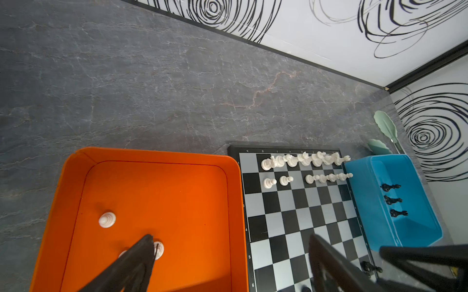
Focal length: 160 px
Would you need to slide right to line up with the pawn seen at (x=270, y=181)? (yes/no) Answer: yes
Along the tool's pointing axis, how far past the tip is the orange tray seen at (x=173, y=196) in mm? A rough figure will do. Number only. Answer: 115
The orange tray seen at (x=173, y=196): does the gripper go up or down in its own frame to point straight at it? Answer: down
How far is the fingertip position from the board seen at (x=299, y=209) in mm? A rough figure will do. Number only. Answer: 232
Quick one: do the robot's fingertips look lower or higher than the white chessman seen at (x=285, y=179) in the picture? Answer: lower
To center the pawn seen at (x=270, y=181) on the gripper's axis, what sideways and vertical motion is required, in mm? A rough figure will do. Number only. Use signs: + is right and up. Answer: 63, -74
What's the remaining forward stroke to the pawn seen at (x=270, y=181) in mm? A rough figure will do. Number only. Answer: 149
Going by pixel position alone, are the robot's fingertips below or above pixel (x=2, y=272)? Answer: above
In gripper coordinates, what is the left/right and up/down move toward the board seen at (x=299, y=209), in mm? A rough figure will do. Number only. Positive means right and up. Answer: 121, -130
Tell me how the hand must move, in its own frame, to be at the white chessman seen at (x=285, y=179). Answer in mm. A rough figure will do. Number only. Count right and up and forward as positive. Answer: 93, -84, 167
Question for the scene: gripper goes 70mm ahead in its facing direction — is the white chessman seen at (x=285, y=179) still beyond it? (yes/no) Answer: yes
